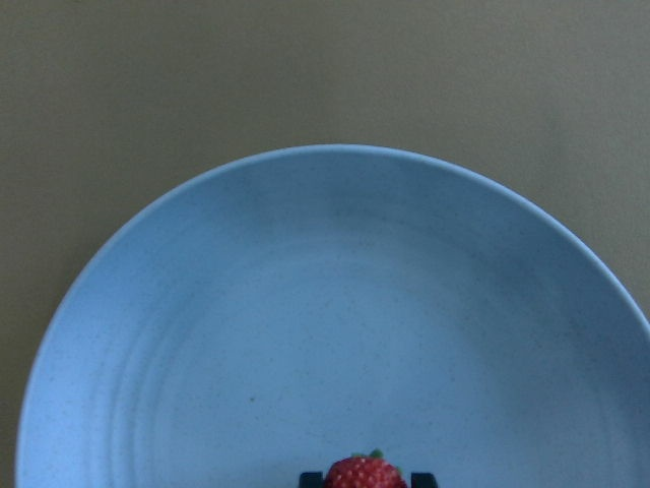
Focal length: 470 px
- Range to the spot at (98, 191), in meters? Digits only.
= 0.201
- Measure the spot at (513, 456) to the spot at (83, 188), straight line. Use meters. Digits only.
= 0.202
- Between the spot at (40, 460) and the spot at (204, 361), what's the distance, in meters? Digits only.
= 0.065
